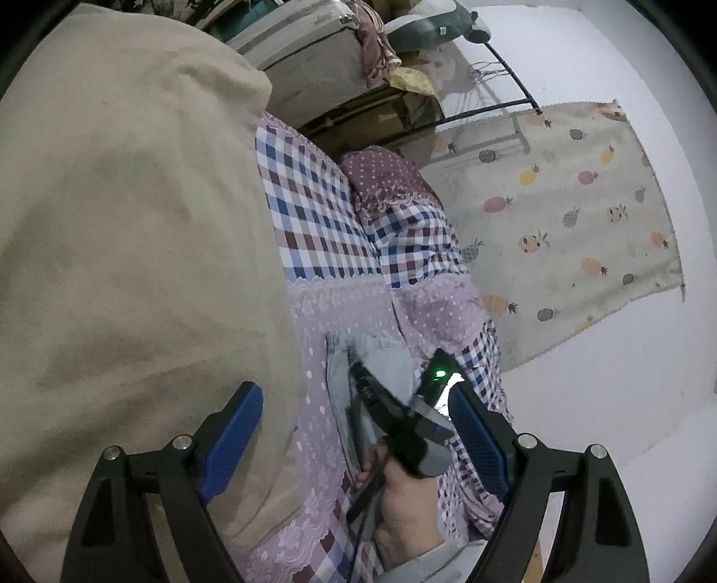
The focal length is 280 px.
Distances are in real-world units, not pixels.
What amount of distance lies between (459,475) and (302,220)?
998mm

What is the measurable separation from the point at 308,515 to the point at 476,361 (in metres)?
0.719

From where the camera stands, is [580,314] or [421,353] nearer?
[421,353]

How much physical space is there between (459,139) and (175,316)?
4.628 ft

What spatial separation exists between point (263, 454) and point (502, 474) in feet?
0.367

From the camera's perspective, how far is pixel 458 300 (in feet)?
2.556

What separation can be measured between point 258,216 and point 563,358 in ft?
4.928

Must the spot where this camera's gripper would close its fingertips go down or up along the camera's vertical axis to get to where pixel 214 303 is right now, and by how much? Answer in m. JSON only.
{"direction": "up", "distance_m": 0.037}

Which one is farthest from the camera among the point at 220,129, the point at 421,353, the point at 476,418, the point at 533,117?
the point at 533,117

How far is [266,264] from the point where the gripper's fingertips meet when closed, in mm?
76

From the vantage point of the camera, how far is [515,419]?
120.6 centimetres

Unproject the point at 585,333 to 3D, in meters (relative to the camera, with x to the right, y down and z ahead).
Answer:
(1.181, 0.128, 1.036)

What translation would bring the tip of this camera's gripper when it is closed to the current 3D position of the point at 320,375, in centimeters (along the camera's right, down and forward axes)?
(-3.9, 4.2, 17.9)

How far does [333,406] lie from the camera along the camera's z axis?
0.312 m

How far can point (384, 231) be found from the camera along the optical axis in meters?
0.717

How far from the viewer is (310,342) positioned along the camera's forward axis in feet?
1.022

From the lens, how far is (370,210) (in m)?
0.685

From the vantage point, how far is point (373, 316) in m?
0.555

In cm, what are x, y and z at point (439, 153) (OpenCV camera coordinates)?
(40.8, -74.7, 112.4)

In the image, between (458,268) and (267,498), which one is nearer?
(267,498)

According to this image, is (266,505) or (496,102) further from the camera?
(496,102)

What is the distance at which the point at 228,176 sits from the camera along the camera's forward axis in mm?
125

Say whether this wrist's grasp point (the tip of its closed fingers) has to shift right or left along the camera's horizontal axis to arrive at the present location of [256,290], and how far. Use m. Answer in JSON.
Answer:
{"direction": "left", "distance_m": 0.049}

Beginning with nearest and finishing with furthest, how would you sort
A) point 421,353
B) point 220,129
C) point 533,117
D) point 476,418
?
point 476,418, point 220,129, point 421,353, point 533,117

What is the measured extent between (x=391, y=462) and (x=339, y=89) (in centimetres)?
104.0

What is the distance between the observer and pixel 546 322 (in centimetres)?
110.3

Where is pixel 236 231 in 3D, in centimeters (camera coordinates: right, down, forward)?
(-5.9, -3.9, 12.5)
